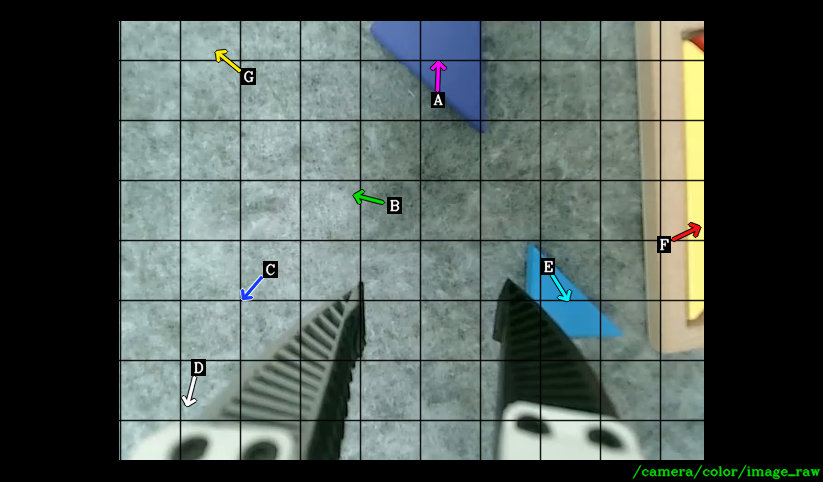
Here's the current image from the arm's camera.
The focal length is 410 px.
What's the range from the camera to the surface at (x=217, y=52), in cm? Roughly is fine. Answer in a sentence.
Along the camera's viewing axis, the surface at (x=217, y=52) is 14 centimeters out.
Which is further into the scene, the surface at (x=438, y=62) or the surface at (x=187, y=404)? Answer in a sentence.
Of the surface at (x=438, y=62) and the surface at (x=187, y=404), the more remote from the camera is the surface at (x=187, y=404).
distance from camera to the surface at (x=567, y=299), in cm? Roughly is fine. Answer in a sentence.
The surface at (x=567, y=299) lies at roughly 15 centimeters from the camera.
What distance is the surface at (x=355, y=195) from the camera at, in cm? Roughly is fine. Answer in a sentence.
The distance from the camera to the surface at (x=355, y=195) is 15 centimeters.
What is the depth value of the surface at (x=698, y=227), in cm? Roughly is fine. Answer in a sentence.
The camera depth at the surface at (x=698, y=227) is 14 centimeters.
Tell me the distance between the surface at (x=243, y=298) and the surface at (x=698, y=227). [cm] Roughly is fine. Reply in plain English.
Straight-line distance, the surface at (x=243, y=298) to the surface at (x=698, y=227): 16 centimeters.
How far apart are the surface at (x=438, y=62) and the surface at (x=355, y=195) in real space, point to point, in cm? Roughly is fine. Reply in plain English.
Straight-line distance, the surface at (x=438, y=62) to the surface at (x=355, y=195): 5 centimeters.
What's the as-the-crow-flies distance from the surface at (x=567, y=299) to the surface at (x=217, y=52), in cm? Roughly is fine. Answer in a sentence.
The vector from the surface at (x=567, y=299) to the surface at (x=217, y=52) has a length of 15 centimeters.
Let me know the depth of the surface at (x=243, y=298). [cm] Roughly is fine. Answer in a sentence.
From the viewpoint of this photo, the surface at (x=243, y=298) is 16 centimeters away.
